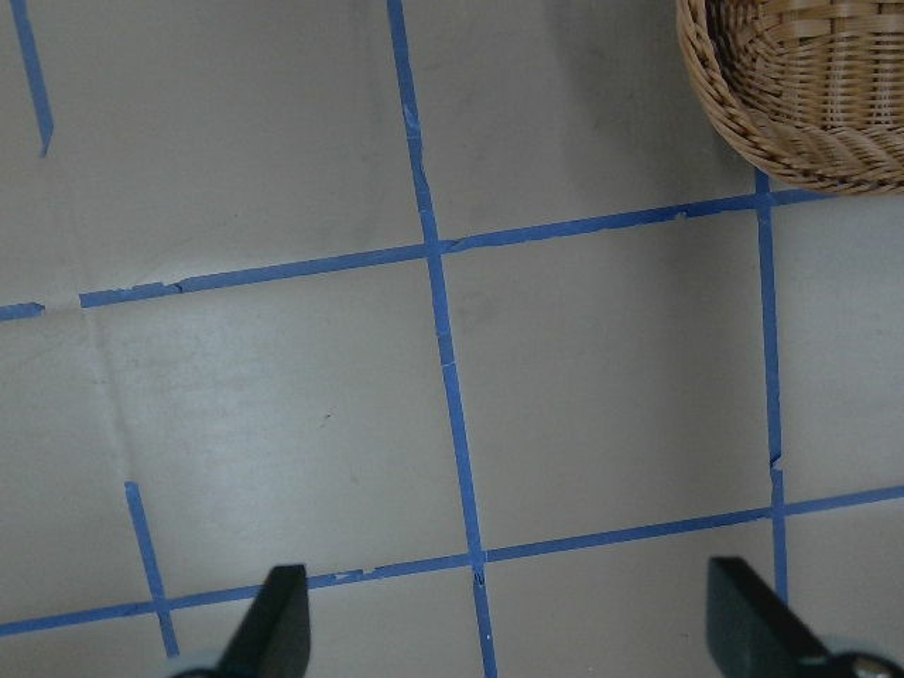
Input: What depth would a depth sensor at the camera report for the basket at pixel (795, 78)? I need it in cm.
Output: Somewhere near 43.4cm.
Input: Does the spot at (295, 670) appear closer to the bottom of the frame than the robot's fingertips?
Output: Yes.
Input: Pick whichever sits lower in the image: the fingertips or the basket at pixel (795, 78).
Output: The fingertips are lower in the image.
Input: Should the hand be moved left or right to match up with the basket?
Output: For the basket, it's right.
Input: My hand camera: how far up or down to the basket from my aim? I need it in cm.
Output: 19.9cm up in the tool frame.
